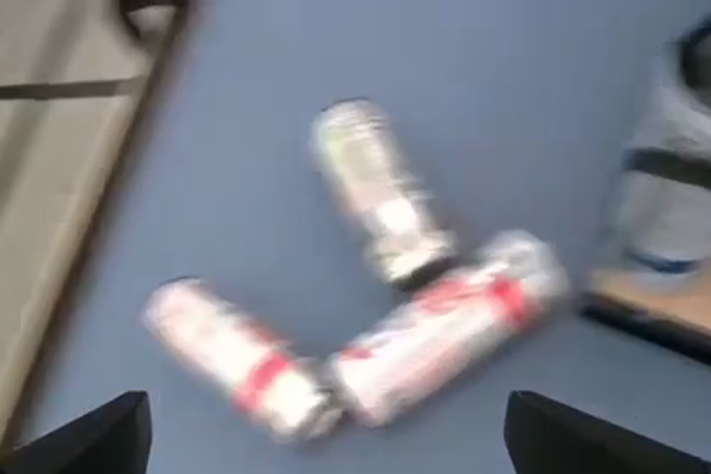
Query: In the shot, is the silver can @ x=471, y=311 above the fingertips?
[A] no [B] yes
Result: B
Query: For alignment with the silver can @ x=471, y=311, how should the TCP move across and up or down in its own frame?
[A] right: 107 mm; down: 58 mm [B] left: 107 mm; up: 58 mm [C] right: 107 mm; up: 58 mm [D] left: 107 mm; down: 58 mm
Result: A
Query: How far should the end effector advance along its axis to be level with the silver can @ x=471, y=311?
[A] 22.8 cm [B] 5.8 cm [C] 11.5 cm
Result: A
